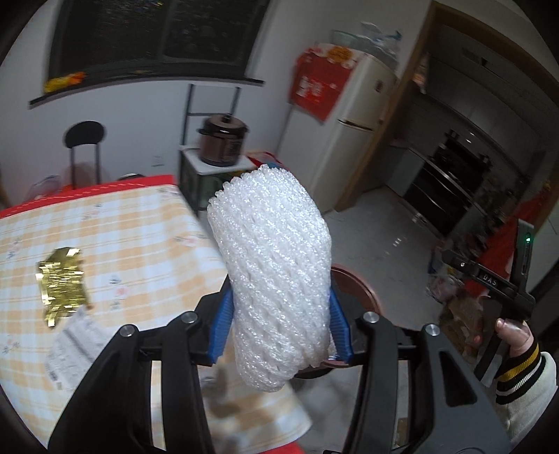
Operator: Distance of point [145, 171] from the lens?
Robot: Approximately 1262 mm.
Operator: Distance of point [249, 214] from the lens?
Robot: Approximately 102 mm.
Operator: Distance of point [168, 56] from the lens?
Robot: Approximately 893 mm.
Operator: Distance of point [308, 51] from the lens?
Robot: Approximately 1200 mm.
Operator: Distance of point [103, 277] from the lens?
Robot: Approximately 279 mm.
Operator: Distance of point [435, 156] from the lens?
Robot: Approximately 2499 mm.
